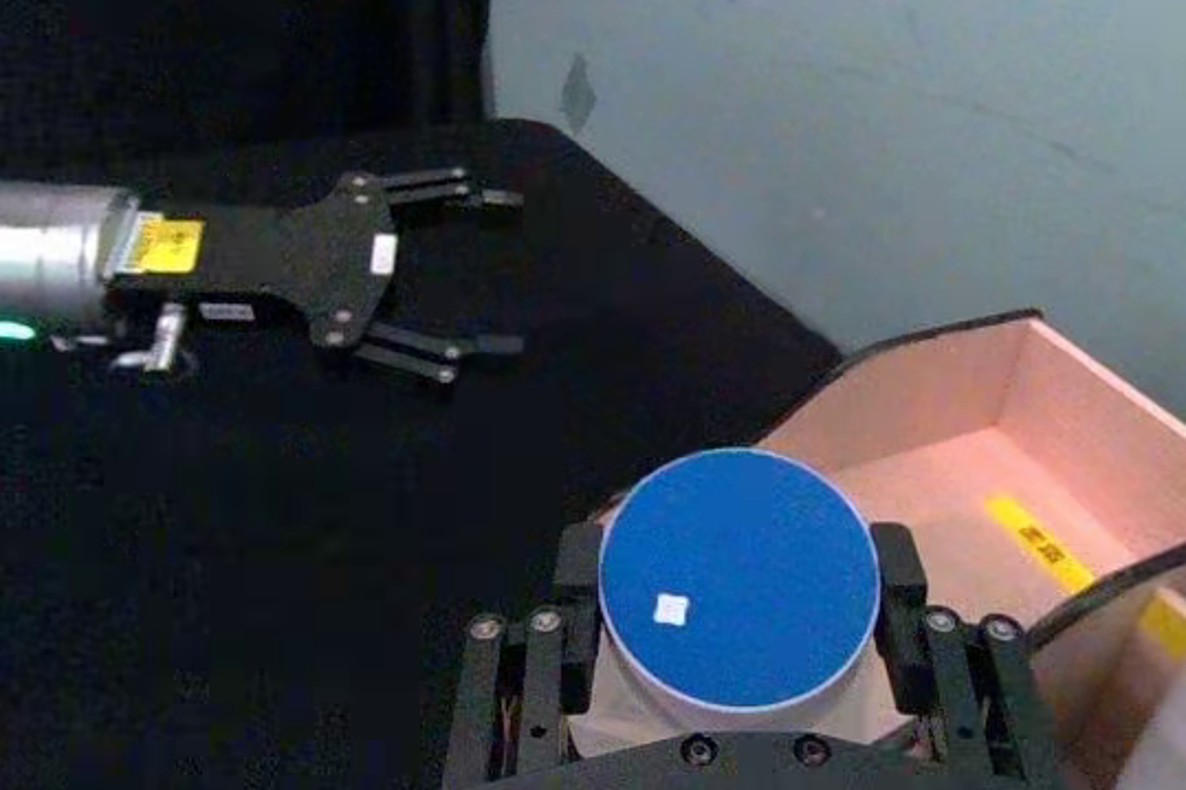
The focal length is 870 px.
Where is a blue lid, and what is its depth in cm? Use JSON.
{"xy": [738, 562], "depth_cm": 14.4}
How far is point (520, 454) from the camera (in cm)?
44.8
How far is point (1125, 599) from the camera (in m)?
0.23
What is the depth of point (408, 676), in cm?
33.4
